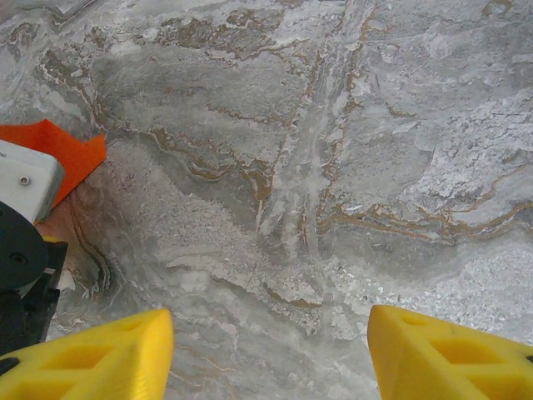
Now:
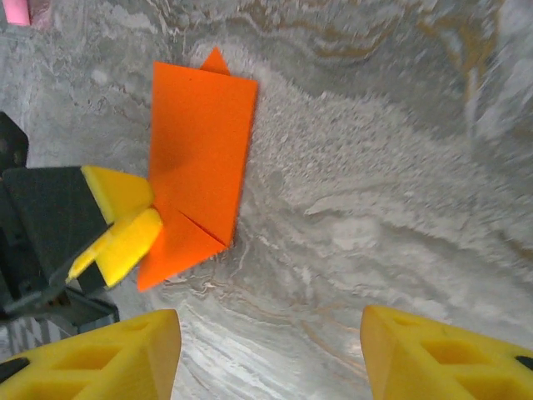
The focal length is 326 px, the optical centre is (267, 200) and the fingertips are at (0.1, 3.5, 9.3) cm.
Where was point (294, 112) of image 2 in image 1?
[171, 201]
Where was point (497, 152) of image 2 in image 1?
[266, 242]
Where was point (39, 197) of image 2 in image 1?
out of view
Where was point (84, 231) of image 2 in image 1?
out of view
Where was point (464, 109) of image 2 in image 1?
[255, 218]
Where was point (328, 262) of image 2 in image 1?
[175, 300]
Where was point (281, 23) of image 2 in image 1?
[174, 147]
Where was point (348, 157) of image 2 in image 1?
[198, 233]
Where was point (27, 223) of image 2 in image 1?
out of view
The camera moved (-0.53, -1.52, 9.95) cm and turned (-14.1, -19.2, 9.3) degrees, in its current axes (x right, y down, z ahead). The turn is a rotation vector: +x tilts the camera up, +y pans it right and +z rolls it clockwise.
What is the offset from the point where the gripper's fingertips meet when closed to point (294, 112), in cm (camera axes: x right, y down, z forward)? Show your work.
In image 1: (171, 201)
Lens distortion: small
With the camera's turn undone = (171, 201) rotated by (14.1, 19.2, -9.3) degrees = (277, 127)
Disparity in x = 277 − 294 = -17 px
Pixels from centre = 277 − 267 = 10 px
Depth = (focal length × move right − pixels from centre × move ahead) / disparity = (326 × (-0.53) − 10 × 9.95) / (-17) = (-172.78 − 99.5) / (-17) = -272.28 / (-17) = 16.0 cm
Right of the camera = (x − centre x) × depth / focal length = (294 − 267) × 16.0 / 326 = 1.3 cm
Down from the camera = (y − centre y) × depth / focal length = (112 − 200) × 16.0 / 326 = -4.3 cm
From the fingertips = (right, down, depth) − fingertips = (1.3, -4.3, 16.0) − (0.1, 3.5, 9.3) = (1.2, -7.8, 6.7) cm
Between the fingers? no
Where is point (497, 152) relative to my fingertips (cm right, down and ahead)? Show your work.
In image 1: (266, 242)
Lens distortion: small
With the camera's turn undone = (266, 242) rotated by (14.1, 19.2, -9.3) degrees = (380, 151)
Disparity in x = 380 − 497 = -117 px
Pixels from centre = 380 − 267 = 113 px
Depth = (focal length × move right − pixels from centre × move ahead) / disparity = (326 × (-0.53) − 113 × 9.95) / (-117) = (-172.78 − 1124.35) / (-117) = -1297.13 / (-117) = 11.1 cm
Right of the camera = (x − centre x) × depth / focal length = (497 − 267) × 11.1 / 326 = 7.8 cm
Down from the camera = (y − centre y) × depth / focal length = (152 − 200) × 11.1 / 326 = -1.6 cm
From the fingertips = (right, down, depth) − fingertips = (7.8, -1.6, 11.1) − (0.1, 3.5, 9.3) = (7.7, -5.1, 1.8) cm
Between the fingers? no
